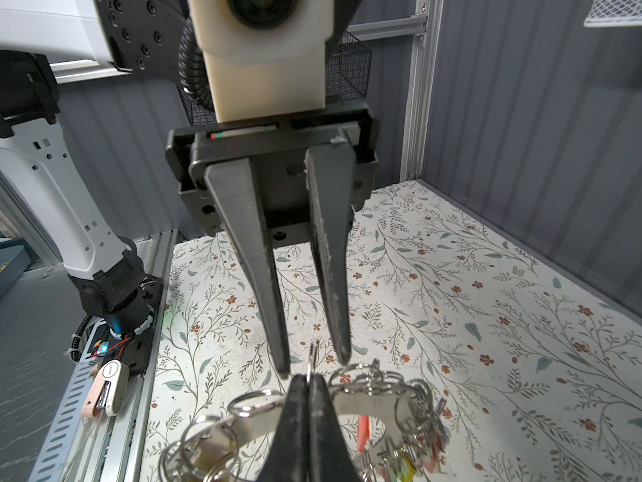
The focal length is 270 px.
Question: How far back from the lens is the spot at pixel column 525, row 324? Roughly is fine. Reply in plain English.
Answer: Around 0.43 m.

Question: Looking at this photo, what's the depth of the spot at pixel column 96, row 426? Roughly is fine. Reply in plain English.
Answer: I'd estimate 0.36 m.

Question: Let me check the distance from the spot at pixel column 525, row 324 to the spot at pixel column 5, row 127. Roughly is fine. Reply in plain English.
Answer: ~0.70 m

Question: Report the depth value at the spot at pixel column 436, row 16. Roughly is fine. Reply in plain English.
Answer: About 0.66 m.

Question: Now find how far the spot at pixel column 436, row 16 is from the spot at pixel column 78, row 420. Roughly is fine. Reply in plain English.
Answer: About 1.01 m, straight-line.

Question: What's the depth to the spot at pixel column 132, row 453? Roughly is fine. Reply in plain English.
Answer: 0.33 m from the camera.

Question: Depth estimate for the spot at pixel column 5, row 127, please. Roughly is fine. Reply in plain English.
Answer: I'd say 0.26 m.

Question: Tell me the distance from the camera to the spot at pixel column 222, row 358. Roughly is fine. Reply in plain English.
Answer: That's 0.42 m.

